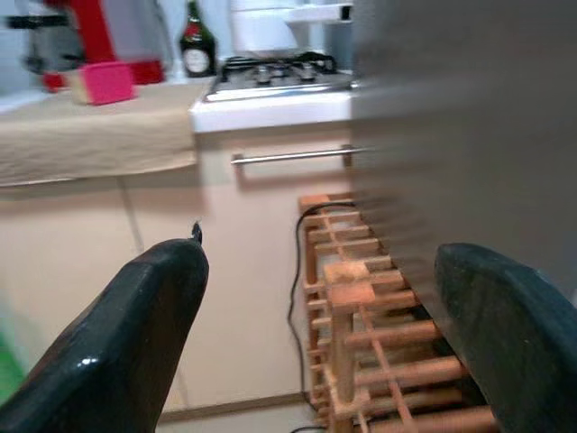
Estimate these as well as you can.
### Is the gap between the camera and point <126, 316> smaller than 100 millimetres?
Yes

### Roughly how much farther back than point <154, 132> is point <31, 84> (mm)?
449

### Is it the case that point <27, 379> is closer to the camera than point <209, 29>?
Yes

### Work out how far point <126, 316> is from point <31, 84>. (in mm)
1207

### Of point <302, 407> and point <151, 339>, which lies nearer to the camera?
point <151, 339>

